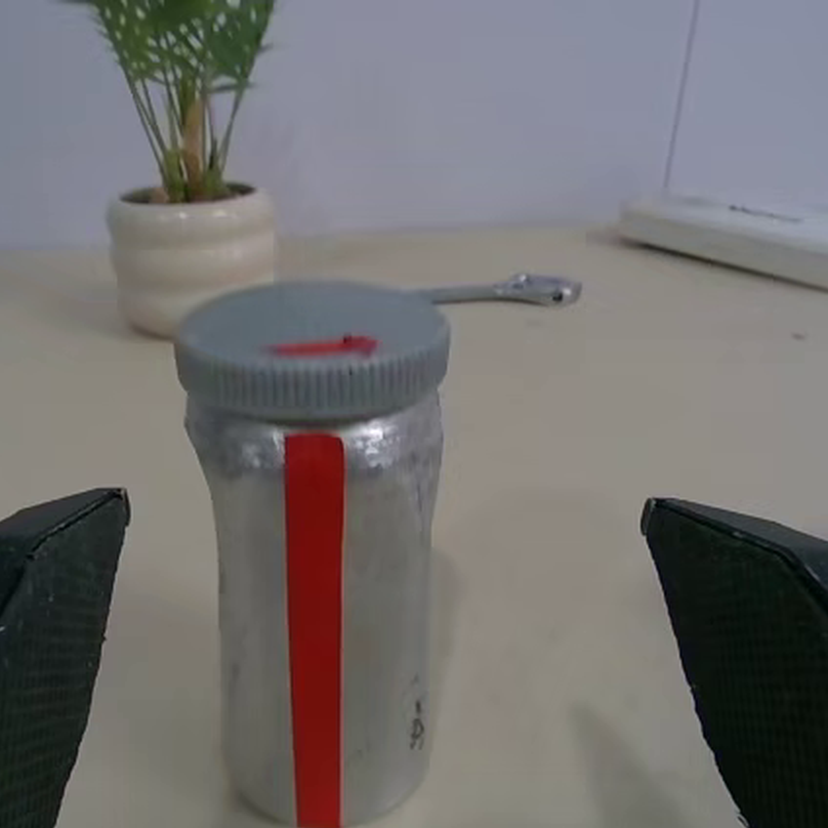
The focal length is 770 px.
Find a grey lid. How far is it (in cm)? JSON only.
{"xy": [243, 362], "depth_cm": 12.7}
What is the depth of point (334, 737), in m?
0.16
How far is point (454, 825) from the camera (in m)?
0.17
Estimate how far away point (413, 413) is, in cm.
13.4
